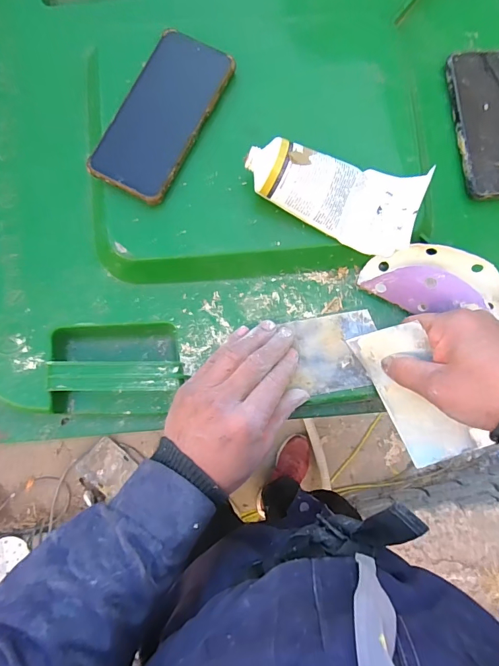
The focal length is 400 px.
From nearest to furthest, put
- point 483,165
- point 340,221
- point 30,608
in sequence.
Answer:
point 30,608 → point 340,221 → point 483,165

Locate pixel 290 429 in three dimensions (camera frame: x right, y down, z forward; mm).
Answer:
(140, 331, 1385)

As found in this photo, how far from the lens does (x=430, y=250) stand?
381 mm

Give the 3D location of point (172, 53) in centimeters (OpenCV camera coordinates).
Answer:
(-7.4, -26.7, 38.4)

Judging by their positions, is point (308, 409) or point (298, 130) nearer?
point (298, 130)

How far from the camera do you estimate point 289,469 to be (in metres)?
1.301

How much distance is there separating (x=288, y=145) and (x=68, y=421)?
35.2 centimetres

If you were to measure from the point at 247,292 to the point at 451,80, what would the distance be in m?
0.314

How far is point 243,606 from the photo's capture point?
11.12 inches

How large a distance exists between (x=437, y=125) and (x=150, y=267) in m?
0.333

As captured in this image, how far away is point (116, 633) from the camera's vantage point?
0.291 m

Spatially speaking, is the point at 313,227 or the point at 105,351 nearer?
the point at 313,227

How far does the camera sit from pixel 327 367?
0.396 m

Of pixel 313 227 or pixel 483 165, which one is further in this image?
pixel 483 165

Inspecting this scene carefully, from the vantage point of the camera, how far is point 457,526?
1.204 metres

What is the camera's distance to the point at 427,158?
0.404 metres

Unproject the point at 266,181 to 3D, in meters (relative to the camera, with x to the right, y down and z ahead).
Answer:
(0.015, -0.133, 0.354)

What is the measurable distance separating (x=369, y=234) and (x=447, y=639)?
0.304 meters

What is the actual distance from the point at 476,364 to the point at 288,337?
6.28 inches

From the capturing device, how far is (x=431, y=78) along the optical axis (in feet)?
1.412

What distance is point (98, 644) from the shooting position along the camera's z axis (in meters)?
0.281

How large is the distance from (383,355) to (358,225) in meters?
0.124

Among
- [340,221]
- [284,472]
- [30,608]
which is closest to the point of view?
[30,608]
